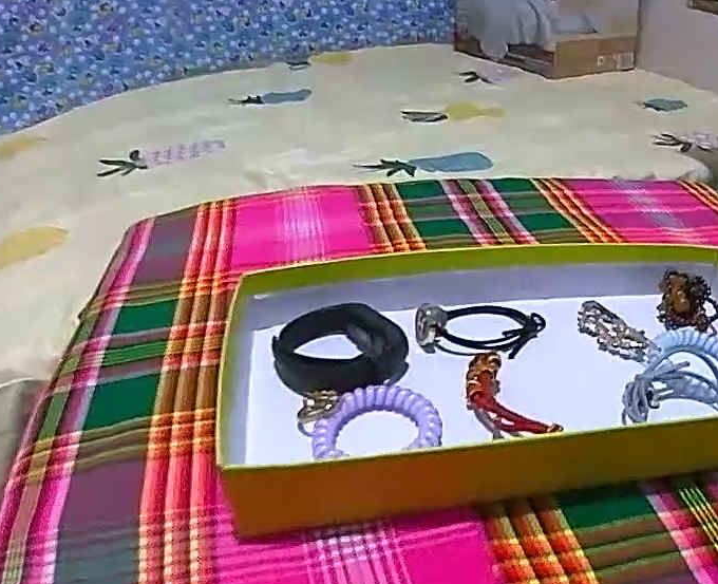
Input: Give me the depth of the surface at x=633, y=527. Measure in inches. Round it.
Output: Roughly 8 in.
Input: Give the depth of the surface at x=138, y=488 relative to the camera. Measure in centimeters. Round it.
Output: Roughly 25 cm.
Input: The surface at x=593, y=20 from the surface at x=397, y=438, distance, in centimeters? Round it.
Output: Roughly 148 cm.
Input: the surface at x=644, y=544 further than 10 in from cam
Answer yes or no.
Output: No.
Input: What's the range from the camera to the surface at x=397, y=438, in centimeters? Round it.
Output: Roughly 26 cm.
